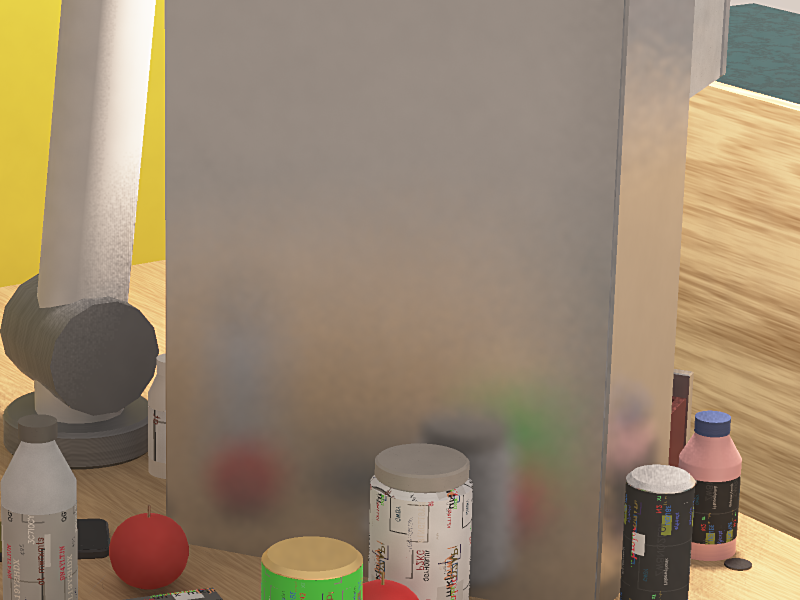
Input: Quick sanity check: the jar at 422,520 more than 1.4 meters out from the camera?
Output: Yep.
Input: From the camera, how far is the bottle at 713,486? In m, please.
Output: Around 2.17 meters.
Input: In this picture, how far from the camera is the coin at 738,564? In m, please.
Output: Somewhere near 2.18 meters.
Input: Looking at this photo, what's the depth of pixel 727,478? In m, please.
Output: Close to 2.17 meters.
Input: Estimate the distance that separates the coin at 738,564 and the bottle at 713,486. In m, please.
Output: Roughly 0.07 meters.
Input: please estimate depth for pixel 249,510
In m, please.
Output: Looks like 2.16 meters.
